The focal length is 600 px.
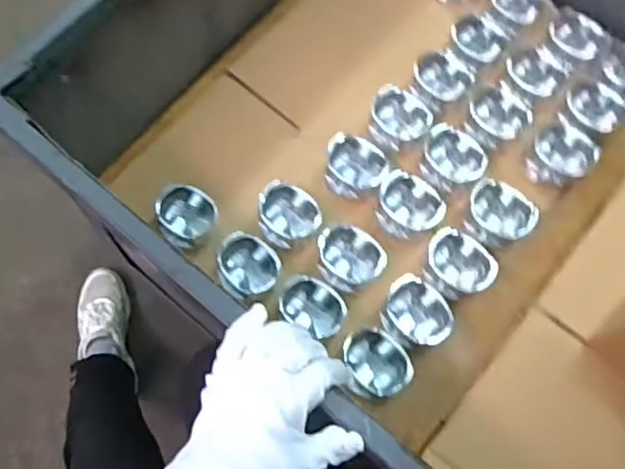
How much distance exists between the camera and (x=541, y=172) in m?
0.80

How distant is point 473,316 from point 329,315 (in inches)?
6.82

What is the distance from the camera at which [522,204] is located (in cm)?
76.3

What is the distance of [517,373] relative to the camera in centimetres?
68.5

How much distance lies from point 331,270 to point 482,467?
259 mm

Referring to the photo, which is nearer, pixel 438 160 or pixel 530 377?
pixel 530 377

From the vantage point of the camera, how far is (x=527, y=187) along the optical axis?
813 mm

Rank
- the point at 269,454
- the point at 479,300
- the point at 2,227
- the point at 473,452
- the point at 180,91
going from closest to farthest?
the point at 269,454 < the point at 473,452 < the point at 479,300 < the point at 180,91 < the point at 2,227

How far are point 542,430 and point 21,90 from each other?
2.092 feet

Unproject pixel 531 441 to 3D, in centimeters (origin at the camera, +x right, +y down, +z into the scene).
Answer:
(22.6, 21.7, 66.5)

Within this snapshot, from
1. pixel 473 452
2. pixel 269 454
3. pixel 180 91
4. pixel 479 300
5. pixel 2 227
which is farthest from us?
pixel 2 227

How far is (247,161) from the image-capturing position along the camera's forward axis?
2.683 feet

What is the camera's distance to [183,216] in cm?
73.9

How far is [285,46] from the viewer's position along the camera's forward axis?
0.86 meters

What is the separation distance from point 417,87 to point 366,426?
0.51 meters

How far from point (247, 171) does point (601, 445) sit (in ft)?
1.68

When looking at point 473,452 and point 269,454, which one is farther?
point 473,452

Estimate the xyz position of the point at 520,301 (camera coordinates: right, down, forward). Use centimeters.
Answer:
(24.7, 8.1, 76.6)

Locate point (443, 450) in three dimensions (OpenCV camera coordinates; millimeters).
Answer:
(134, 224, 648)

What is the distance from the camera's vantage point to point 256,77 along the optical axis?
33.19 inches

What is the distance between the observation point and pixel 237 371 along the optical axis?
0.46m

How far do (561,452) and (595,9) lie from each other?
626 mm

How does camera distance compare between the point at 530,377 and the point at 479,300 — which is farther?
the point at 479,300
